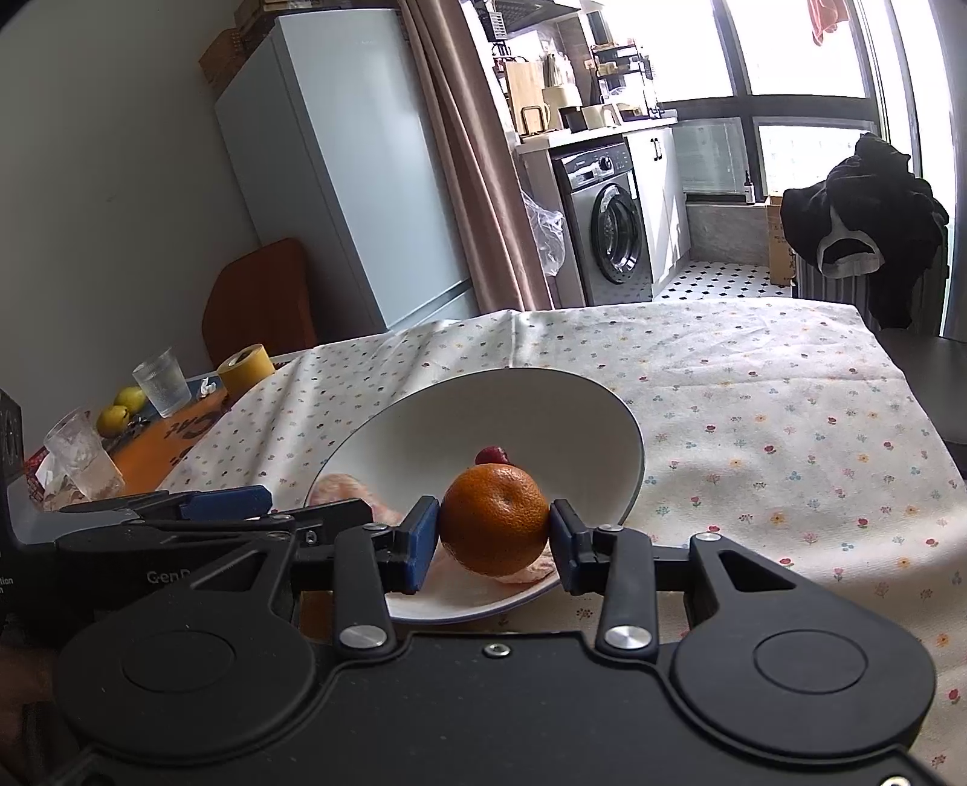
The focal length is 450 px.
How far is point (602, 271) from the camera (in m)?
1.735
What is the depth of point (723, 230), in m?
2.277
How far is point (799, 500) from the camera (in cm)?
20.1
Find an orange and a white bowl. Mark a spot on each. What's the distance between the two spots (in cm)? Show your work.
Orange: at (491, 522), depth ≈ 12.9 cm
White bowl: at (562, 427), depth ≈ 29.1 cm
Offset in the image plane ≈ 4.8 cm
Depth offset = 29.1 - 12.9 = 16.2 cm
Distance = √(offset in the image plane² + depth offset²) = √(4.8² + 16.2²) = 16.9 cm
